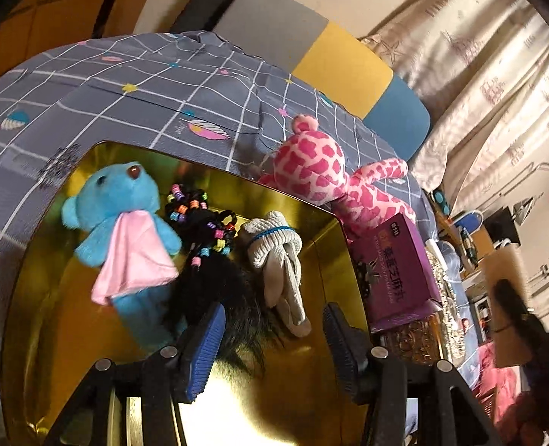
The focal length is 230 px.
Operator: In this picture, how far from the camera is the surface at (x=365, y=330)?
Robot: Roughly 19 centimetres.
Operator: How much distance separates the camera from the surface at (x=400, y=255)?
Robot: I'd say 20 centimetres.
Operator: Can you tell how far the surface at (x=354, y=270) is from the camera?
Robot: It's roughly 23 centimetres from the lens.
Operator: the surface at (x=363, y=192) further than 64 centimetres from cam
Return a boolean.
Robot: false
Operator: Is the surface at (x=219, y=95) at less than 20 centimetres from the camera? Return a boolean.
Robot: false
